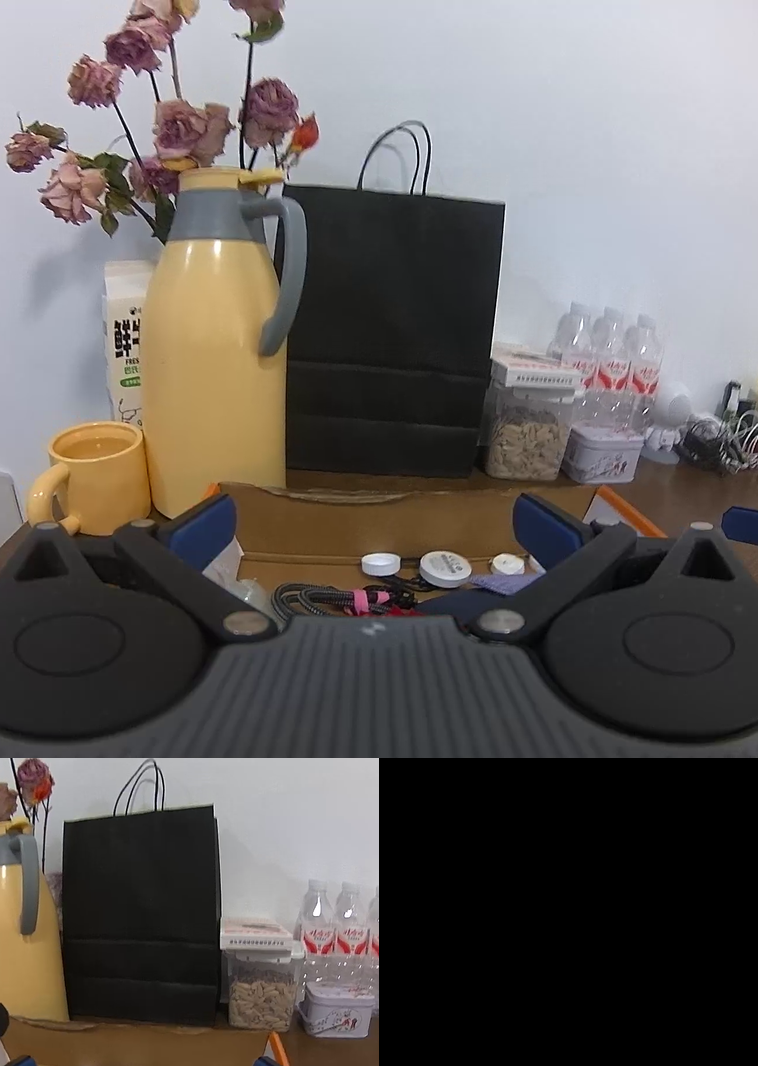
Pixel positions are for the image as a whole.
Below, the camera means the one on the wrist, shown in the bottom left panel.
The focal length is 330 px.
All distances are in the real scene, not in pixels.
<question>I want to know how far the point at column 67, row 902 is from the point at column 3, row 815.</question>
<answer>The distance is about 182 mm.</answer>
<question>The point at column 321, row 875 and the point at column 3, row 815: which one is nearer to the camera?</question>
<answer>The point at column 3, row 815 is nearer the lens.</answer>
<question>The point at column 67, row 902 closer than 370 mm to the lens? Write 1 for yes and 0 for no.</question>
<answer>0</answer>
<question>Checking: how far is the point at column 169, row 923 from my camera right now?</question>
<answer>I'd say 490 mm.</answer>
